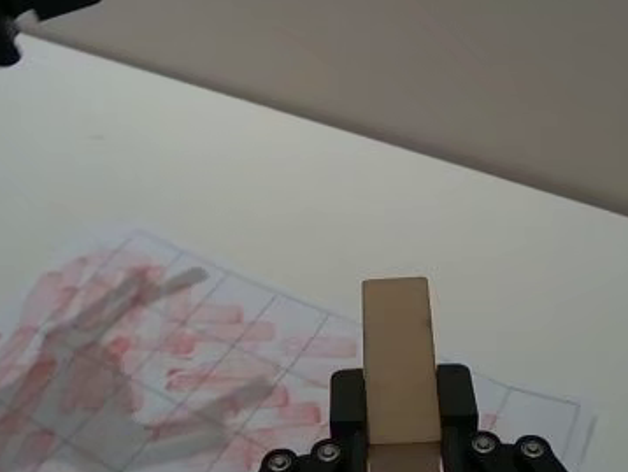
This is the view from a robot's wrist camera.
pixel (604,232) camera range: 37 centimeters
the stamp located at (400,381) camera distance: 17 centimeters
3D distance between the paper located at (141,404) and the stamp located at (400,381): 20 centimeters
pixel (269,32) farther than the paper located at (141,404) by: 15 centimeters
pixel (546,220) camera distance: 38 centimeters
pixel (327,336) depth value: 34 centimeters
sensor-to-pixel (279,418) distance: 32 centimeters
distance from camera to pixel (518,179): 42 centimeters
